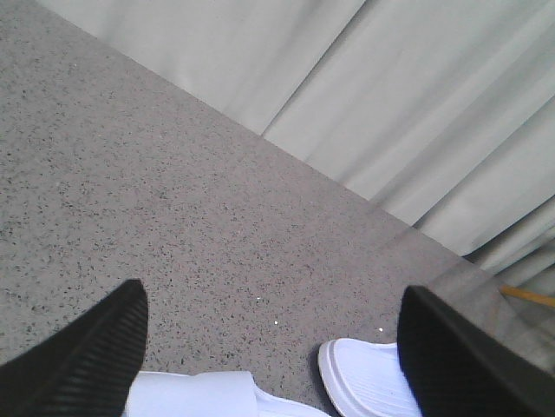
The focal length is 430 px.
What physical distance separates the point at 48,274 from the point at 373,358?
303 mm

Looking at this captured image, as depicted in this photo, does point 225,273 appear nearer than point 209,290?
No

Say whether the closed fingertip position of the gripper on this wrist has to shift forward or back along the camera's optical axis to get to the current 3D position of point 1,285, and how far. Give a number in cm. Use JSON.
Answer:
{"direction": "forward", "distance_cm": 14.9}

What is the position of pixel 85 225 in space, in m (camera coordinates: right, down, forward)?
(-0.151, 0.027, 0.337)

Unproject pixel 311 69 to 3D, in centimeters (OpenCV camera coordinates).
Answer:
(4.8, -17.2, 60.7)

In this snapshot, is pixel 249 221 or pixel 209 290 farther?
pixel 249 221

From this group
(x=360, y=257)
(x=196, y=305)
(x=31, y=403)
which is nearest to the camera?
(x=31, y=403)

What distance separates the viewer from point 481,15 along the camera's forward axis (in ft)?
1.976

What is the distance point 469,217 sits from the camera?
86.9 cm

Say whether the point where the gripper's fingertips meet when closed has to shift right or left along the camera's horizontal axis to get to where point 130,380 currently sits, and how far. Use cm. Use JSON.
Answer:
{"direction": "left", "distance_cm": 3.4}

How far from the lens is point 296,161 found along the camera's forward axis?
2.262 feet

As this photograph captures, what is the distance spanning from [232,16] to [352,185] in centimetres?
35.9

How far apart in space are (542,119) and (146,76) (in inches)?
25.91

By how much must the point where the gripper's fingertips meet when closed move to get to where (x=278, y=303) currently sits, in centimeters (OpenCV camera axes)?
(0.1, 7.9, 31.1)

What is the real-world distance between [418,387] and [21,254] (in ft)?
0.903

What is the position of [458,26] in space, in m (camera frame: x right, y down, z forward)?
(0.255, -0.232, 0.610)

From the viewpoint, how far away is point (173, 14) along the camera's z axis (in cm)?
54.3

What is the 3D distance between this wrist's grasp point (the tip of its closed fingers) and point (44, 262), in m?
0.239

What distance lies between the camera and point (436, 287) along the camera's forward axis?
0.725 meters

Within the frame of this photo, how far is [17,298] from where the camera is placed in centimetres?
26.7

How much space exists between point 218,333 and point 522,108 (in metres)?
0.617

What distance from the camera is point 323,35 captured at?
22.38 inches

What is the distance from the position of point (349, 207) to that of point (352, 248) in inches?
4.32

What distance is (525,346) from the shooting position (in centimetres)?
81.9

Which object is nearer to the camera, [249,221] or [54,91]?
[54,91]

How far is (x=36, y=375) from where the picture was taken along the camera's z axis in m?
0.068

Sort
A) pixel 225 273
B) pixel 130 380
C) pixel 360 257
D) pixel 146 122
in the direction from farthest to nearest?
pixel 360 257 > pixel 146 122 > pixel 225 273 > pixel 130 380
